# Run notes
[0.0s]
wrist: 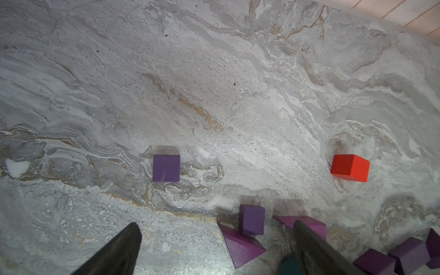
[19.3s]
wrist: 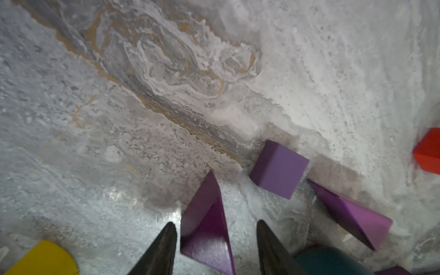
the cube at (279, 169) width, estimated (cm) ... 3
